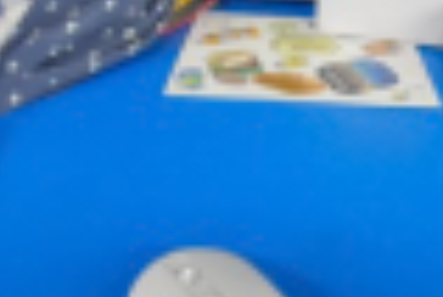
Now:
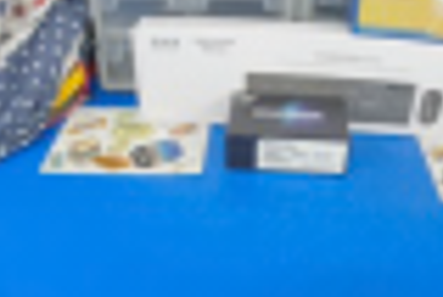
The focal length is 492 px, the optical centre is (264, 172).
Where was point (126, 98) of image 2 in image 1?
[280, 5]
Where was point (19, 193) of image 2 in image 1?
[126, 120]
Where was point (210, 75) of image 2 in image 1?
out of view
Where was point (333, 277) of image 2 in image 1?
out of view
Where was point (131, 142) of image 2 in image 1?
[311, 59]
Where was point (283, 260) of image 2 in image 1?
out of view
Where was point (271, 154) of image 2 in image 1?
out of view
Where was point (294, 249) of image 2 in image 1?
out of view
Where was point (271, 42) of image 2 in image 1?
out of view
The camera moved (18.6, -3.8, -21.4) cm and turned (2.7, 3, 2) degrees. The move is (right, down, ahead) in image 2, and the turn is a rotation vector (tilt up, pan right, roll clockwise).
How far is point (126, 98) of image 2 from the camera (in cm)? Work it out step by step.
Match in image 1: (280, 5)
Lens distortion: too large to triangulate
Depth ≈ 70.7 cm
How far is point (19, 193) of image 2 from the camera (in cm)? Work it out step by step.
Match in image 1: (126, 120)
Lens distortion: too large to triangulate
Depth ≈ 54.1 cm
